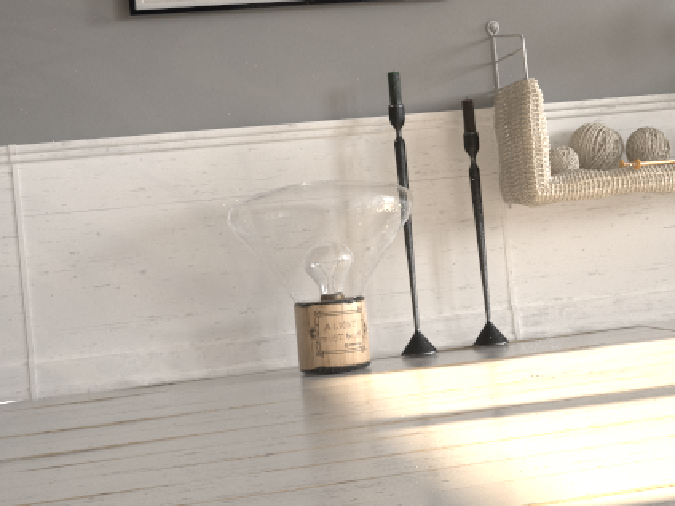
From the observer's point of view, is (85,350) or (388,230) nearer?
(388,230)

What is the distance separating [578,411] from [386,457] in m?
0.40

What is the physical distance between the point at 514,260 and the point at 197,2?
103 cm

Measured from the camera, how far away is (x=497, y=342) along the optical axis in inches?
136

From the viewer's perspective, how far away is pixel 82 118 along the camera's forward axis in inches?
136

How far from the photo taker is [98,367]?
11.4 feet

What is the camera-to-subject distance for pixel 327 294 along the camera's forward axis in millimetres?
3208

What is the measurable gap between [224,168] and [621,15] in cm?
111

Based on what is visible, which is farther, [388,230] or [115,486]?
[388,230]

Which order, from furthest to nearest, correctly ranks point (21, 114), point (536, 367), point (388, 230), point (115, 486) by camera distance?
point (21, 114), point (388, 230), point (536, 367), point (115, 486)

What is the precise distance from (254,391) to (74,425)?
1.33 ft

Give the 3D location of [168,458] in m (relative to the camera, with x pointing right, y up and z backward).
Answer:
(-0.26, -0.32, -2.25)

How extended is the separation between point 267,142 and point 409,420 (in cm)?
131

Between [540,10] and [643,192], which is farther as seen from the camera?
[540,10]

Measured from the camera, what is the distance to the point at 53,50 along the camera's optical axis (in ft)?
11.3

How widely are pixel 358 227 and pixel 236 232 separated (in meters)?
0.29

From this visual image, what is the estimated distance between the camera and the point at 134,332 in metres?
3.49

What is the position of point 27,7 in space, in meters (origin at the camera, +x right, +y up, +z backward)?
(-0.74, 0.59, -3.45)

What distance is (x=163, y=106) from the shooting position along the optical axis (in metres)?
3.49

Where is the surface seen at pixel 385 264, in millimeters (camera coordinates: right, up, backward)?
(121, -27, -3568)

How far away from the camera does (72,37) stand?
346cm

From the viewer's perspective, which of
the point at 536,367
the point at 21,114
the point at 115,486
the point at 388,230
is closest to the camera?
the point at 115,486

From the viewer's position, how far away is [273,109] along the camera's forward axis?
3.53 m
